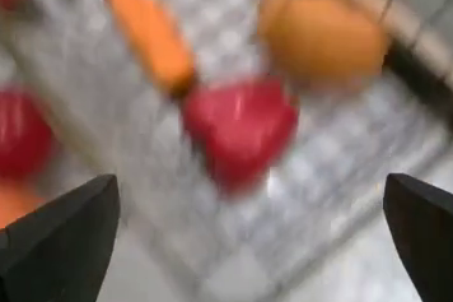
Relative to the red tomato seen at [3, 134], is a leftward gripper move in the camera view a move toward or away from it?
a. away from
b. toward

b.

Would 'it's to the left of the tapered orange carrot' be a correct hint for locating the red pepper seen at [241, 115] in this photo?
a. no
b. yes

a.

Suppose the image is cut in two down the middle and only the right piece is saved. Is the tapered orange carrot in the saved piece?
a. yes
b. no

b.

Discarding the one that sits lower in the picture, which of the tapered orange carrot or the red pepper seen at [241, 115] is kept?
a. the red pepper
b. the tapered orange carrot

b.

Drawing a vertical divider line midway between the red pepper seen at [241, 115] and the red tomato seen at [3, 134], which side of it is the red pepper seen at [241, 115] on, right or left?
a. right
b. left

a.

